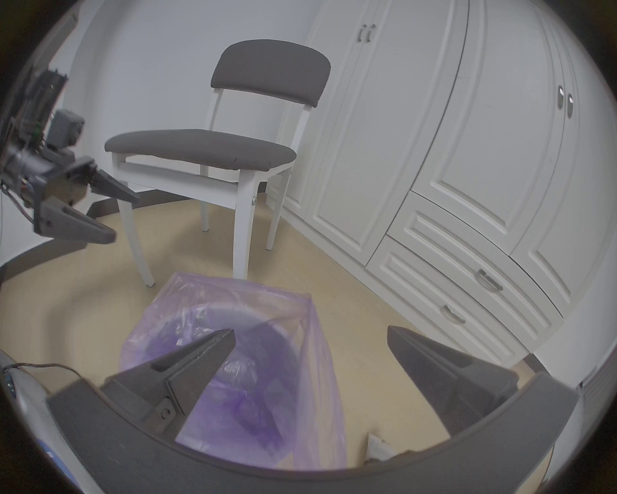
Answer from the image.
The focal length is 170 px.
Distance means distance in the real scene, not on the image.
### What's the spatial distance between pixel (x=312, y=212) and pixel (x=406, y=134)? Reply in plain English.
The 3D distance between pixel (x=312, y=212) and pixel (x=406, y=134) comes to 53 cm.

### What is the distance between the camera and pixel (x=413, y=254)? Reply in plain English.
Pixel (x=413, y=254) has a depth from the camera of 54 cm.

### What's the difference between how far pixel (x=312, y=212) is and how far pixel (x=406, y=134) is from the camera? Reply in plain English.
How much farther pixel (x=312, y=212) is than pixel (x=406, y=134) from the camera: 38 cm.

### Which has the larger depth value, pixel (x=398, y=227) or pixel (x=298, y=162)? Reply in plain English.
Of pixel (x=398, y=227) and pixel (x=298, y=162), the one farther from the camera is pixel (x=298, y=162).

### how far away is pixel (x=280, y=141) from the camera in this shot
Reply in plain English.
The image puts pixel (x=280, y=141) at a depth of 86 cm.

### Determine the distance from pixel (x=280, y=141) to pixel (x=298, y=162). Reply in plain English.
The actual distance between pixel (x=280, y=141) and pixel (x=298, y=162) is close to 21 cm.

